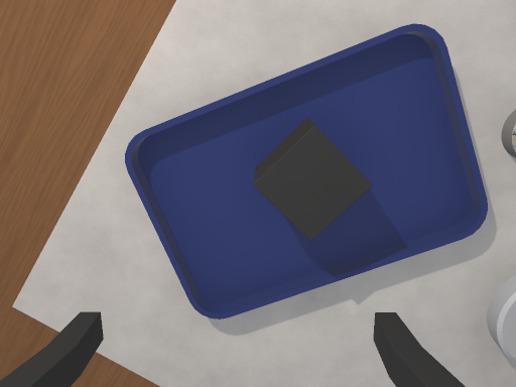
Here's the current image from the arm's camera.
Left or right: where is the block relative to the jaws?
Right

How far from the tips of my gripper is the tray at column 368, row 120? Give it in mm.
224 millimeters

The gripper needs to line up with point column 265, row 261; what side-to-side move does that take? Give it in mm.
Right 11 millimeters

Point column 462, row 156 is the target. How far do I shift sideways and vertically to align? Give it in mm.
Right 164 millimeters, then up 30 millimeters

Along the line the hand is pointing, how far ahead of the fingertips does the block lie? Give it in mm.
140 millimeters

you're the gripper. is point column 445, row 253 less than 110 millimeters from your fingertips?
No

